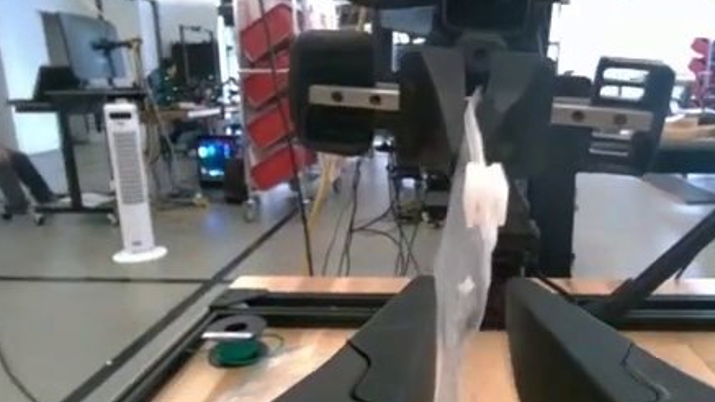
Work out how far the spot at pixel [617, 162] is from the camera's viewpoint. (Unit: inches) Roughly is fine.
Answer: 10 inches, roughly.
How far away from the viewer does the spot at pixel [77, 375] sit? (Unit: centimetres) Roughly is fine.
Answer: The depth is 205 centimetres.
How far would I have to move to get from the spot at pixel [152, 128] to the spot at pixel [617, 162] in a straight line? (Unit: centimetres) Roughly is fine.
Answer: It's about 431 centimetres.
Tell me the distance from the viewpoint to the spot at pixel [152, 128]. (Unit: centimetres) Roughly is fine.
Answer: It's about 420 centimetres away.
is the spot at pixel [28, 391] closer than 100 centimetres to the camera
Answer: no
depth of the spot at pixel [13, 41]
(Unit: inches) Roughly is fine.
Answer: Maybe 195 inches.
